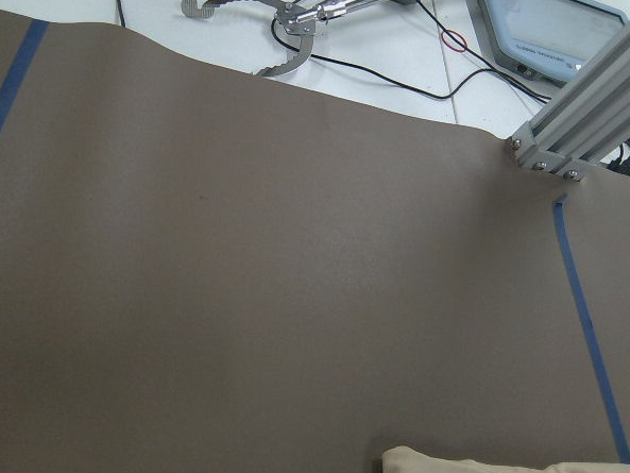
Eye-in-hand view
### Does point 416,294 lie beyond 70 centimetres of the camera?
No

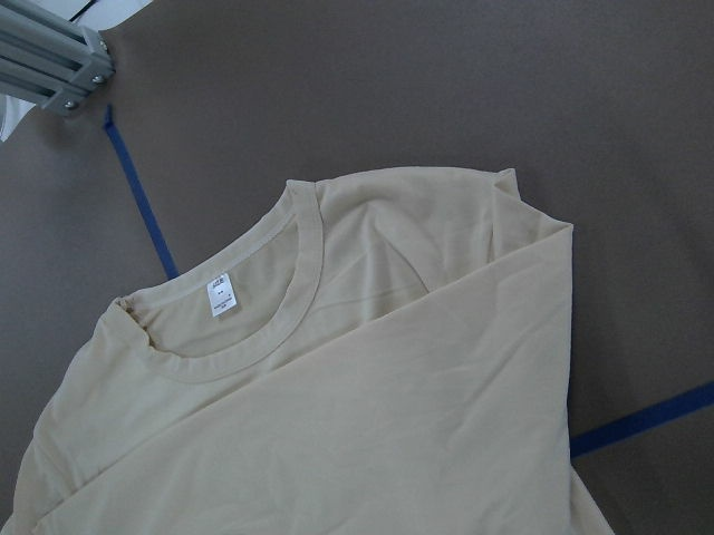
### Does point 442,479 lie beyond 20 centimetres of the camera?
Yes

